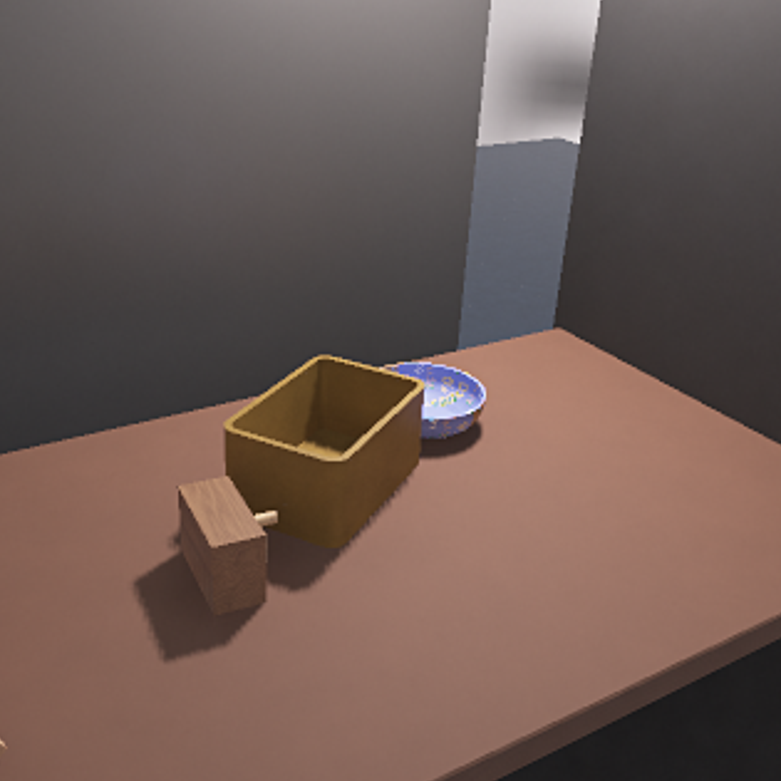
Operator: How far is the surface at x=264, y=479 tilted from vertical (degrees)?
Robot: 0 deg
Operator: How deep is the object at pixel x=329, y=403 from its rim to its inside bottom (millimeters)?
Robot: 80mm
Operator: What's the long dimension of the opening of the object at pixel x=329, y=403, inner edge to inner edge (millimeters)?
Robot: 167mm
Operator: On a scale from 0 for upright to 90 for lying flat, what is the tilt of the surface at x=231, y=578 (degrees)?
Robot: 0 deg
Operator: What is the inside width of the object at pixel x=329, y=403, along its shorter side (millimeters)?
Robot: 108mm
